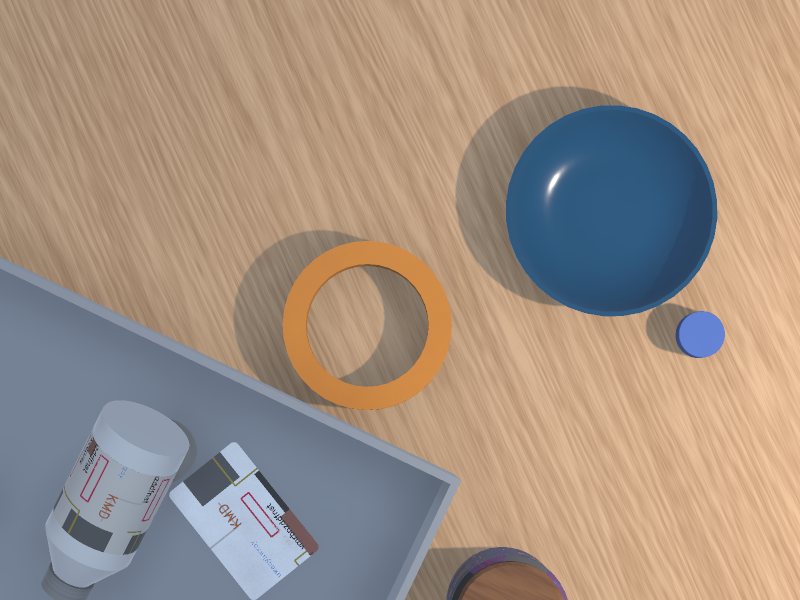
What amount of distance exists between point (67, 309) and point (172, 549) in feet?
0.54

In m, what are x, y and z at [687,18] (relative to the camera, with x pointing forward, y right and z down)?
(1.918, 0.181, -0.177)

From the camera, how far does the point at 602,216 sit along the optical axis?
1909 millimetres

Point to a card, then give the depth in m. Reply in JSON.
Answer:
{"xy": [243, 521], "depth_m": 1.901}

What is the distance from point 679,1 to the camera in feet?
6.29

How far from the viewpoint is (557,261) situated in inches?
74.92

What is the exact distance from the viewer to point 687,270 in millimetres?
1887

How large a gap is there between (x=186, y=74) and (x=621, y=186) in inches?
11.10

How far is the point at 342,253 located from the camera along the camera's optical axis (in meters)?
1.89

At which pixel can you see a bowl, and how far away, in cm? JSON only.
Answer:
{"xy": [611, 210], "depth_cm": 190.9}

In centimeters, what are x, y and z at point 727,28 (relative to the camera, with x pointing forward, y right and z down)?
(191.8, 20.6, -17.1)

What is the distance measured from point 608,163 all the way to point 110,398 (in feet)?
1.13

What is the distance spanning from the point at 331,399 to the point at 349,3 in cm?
25.1

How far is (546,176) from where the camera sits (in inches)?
74.98

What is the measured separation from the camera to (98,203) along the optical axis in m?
1.91

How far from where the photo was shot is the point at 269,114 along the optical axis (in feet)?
6.28
